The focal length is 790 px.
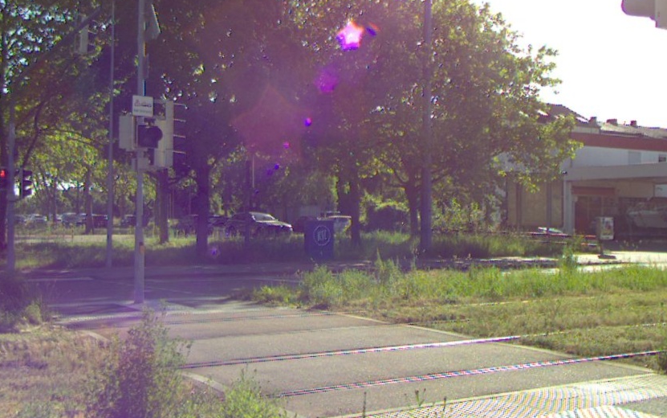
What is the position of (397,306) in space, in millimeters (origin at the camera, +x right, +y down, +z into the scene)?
(949, 1432, 12292)

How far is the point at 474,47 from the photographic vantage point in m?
40.3

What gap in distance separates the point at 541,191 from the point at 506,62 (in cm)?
725

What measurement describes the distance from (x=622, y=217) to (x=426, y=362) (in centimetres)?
5091

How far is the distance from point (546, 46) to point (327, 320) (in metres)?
38.8

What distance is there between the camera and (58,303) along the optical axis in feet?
41.0

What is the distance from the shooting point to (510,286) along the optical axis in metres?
15.8

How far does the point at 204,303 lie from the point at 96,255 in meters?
14.5

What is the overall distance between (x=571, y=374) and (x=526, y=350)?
133cm

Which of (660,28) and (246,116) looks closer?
(660,28)

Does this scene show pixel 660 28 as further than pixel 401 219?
No

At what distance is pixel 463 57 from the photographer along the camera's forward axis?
38646 mm

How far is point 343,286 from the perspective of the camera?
14.3 meters

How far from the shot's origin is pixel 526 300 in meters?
13.7

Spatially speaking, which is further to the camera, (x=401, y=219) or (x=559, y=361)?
(x=401, y=219)

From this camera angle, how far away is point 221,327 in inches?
397

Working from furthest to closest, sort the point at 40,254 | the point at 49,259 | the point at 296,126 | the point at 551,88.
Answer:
the point at 551,88 → the point at 296,126 → the point at 40,254 → the point at 49,259

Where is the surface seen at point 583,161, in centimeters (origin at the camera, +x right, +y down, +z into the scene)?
(1790, -334, 6007)

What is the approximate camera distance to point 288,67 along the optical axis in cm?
2891

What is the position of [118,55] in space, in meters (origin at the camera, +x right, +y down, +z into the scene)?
(-7.59, -5.20, 27.10)

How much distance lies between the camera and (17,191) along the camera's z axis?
838 inches

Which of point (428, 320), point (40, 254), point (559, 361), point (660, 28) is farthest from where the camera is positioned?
point (40, 254)

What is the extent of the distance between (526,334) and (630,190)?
57253mm
